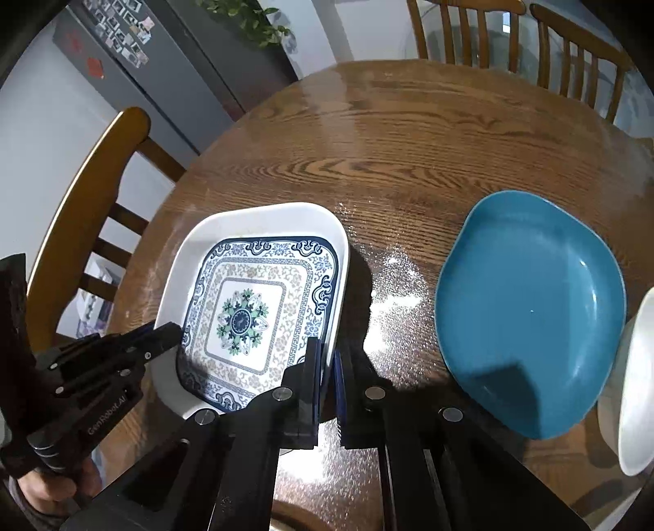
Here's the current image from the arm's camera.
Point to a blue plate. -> [531, 310]
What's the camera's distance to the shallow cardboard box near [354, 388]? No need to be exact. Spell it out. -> shallow cardboard box not visible
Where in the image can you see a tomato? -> not in view
